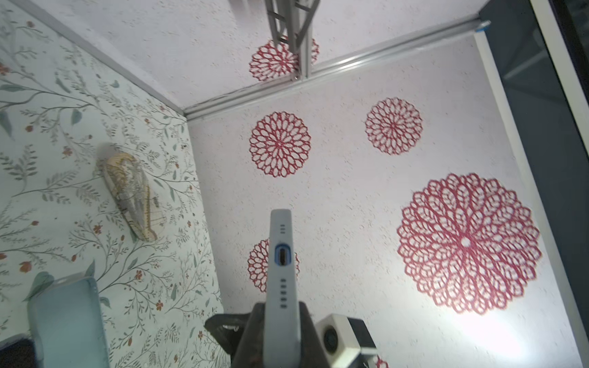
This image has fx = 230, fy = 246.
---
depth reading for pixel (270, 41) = 22.0 in
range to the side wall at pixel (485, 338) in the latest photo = 26.6 in
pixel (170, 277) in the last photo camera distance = 17.9 in
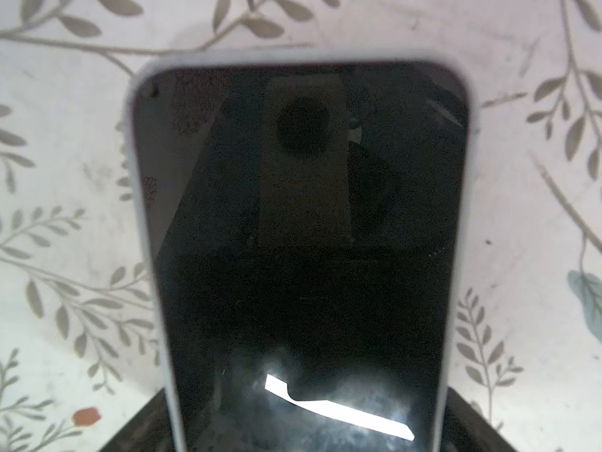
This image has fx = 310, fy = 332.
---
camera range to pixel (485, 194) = 2.8 in
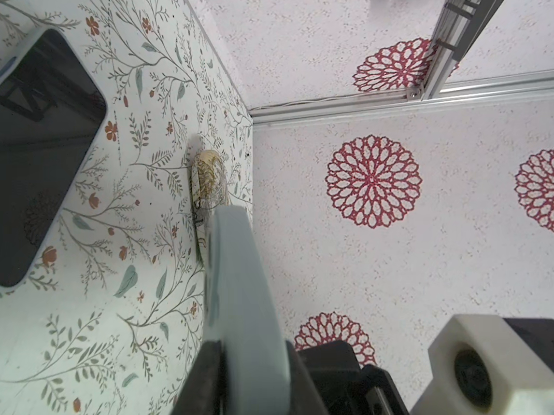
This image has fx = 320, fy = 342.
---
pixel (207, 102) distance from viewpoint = 18.1 in
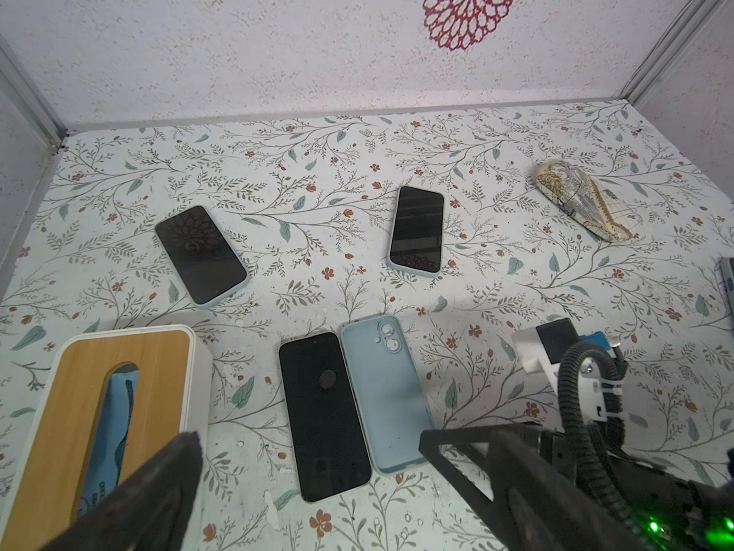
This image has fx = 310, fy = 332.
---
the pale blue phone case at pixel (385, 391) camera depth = 13.3 in
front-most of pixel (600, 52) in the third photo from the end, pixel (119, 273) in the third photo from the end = Pixel (600, 52) in the third photo from the end
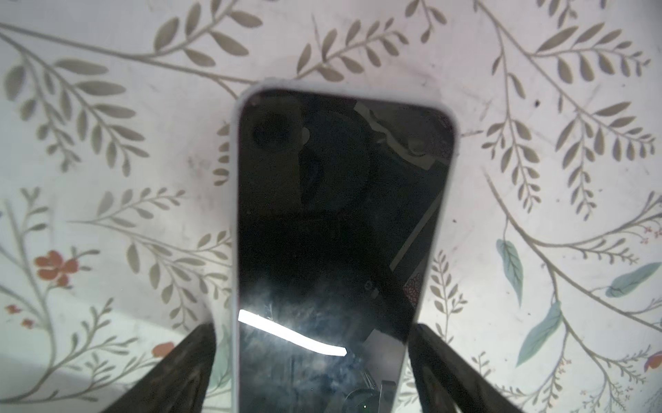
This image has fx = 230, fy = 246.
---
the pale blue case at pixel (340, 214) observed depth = 3.4 in
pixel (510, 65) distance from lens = 3.1 in
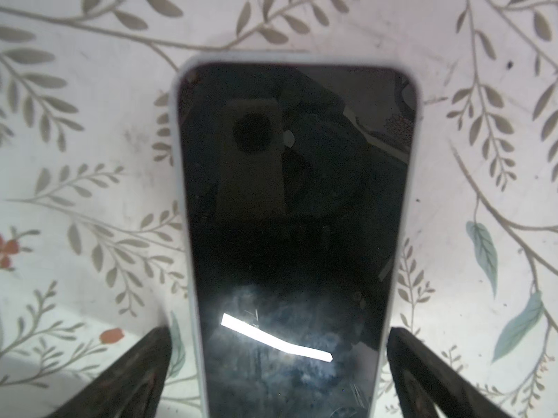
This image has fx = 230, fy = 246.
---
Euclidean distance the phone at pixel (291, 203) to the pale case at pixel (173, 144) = 1.6 in
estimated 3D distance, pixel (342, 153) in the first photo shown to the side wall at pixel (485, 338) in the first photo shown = 25.0 in
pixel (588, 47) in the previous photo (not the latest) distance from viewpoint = 3.1 in
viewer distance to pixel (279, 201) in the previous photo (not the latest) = 3.2 in
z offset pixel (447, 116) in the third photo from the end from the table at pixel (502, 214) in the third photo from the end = 4.4 in
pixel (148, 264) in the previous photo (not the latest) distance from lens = 3.3 in
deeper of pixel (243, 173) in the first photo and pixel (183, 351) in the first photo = Pixel (243, 173) in the first photo
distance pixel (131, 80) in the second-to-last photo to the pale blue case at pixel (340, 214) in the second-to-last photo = 2.9 in
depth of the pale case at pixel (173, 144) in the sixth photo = 2.9 in
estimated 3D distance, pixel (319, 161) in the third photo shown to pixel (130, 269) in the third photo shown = 23.3 in
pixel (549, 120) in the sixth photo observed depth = 3.2 in
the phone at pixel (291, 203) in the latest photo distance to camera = 3.2 in
